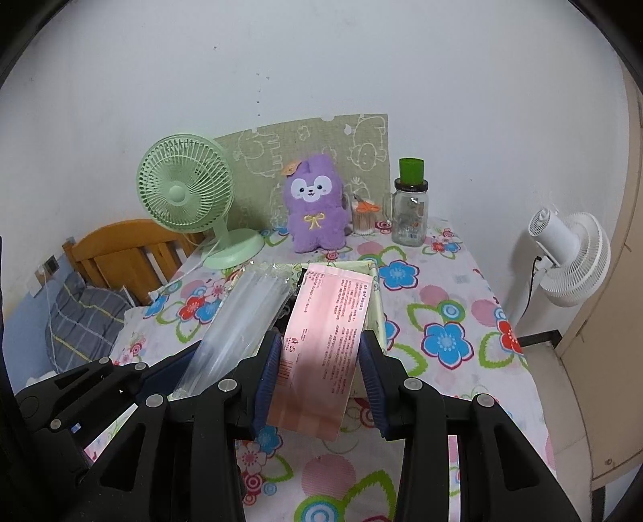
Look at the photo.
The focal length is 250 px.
Query: Work out how far the pink printed packet is from the camera's viewpoint. Measure in mm. Digits only.
Result: 123
Query: At which pixel can you see the straw pack, and how far away, in mm?
Result: (237, 321), 135 mm
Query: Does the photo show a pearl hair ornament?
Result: no
